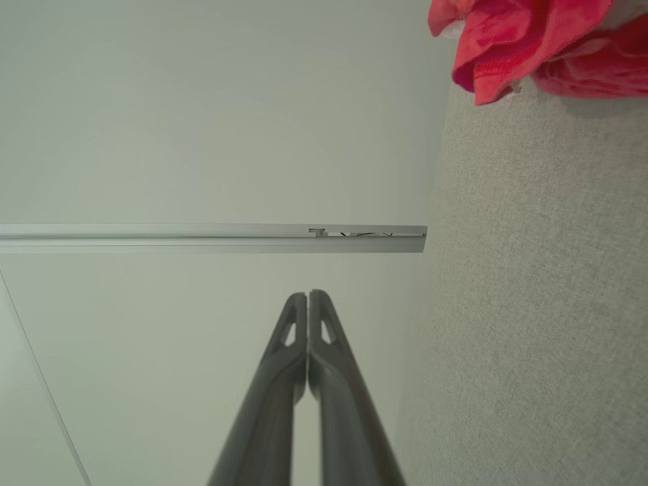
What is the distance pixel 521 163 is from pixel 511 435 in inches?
6.95

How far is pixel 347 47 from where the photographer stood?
0.638 m

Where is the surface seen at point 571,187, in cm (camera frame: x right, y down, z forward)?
(12.8, -2.8, 18.1)

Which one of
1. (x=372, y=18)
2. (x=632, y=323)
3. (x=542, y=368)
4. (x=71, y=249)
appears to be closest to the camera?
(x=632, y=323)

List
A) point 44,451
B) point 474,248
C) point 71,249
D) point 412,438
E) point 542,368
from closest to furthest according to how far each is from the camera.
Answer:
point 542,368, point 474,248, point 412,438, point 71,249, point 44,451

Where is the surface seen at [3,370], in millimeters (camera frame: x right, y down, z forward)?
(-917, 362, 837)

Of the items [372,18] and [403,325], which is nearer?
[372,18]

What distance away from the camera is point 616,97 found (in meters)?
0.157

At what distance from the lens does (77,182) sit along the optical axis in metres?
0.691

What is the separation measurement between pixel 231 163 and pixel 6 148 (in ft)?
1.585

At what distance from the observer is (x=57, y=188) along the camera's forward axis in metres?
0.692

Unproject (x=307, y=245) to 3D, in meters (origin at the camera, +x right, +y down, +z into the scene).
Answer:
(-0.041, 0.006, 0.770)

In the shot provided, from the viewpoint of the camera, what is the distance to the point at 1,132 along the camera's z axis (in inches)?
25.55

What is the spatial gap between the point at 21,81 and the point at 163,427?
36.99 inches

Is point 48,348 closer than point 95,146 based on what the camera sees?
No

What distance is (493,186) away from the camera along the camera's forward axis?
0.847 ft

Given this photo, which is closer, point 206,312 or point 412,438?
point 412,438

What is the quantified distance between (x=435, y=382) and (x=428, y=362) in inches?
1.16

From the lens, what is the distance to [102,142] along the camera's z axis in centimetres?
66.9

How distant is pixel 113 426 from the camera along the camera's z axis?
0.920 meters

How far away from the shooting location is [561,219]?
18.6 cm

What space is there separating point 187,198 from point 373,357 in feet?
2.009

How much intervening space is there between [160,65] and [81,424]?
1.030 metres
